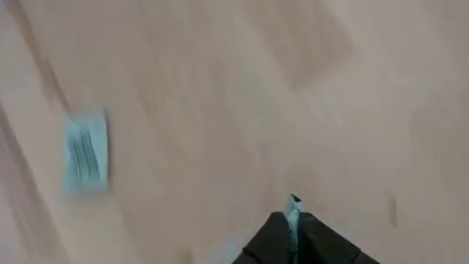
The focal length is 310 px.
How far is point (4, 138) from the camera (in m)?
0.225
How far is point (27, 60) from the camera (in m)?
0.228
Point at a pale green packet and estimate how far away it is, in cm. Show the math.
Position in the image: (84, 141)
Edges: (85, 114), (86, 191)
Apparent size = √((86 − 85)² + (191 − 114)²) = 77 px
True size ≈ 5.5 cm
Depth = focal length × true size ÷ apparent size = 310 × 5.5 ÷ 77 = 22.1 cm
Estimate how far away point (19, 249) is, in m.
0.217
